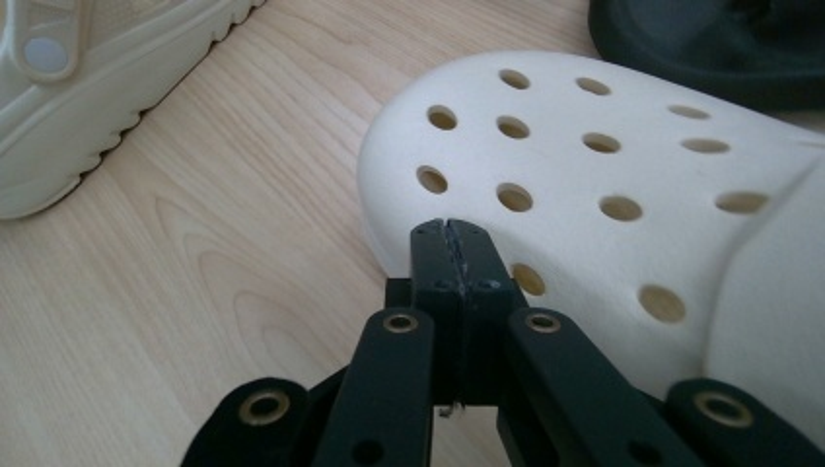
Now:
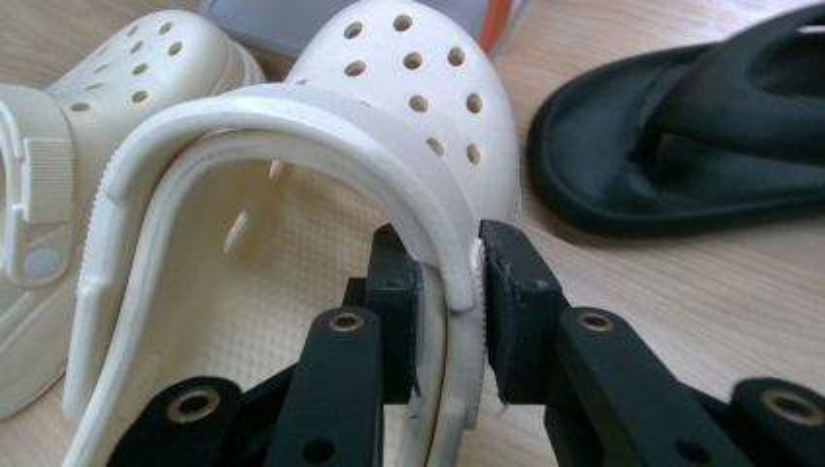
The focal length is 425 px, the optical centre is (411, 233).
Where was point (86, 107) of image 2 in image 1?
out of view
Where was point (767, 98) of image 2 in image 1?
out of view
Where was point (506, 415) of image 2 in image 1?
hidden
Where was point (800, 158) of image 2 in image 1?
out of view
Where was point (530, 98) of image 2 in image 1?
out of view
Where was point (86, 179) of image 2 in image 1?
out of view
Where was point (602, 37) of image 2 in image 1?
out of view
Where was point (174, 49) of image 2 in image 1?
out of view
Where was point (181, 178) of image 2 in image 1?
out of view
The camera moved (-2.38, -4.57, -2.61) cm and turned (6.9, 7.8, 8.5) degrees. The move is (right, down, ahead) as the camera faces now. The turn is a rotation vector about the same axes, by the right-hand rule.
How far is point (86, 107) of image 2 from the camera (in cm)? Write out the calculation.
Same point in image 1: out of view, so can't triangulate
Depth by eye ≈ 20.6 cm
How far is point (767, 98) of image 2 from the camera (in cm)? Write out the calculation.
Same point in image 1: out of view, so can't triangulate
Depth by eye ≈ 17.0 cm
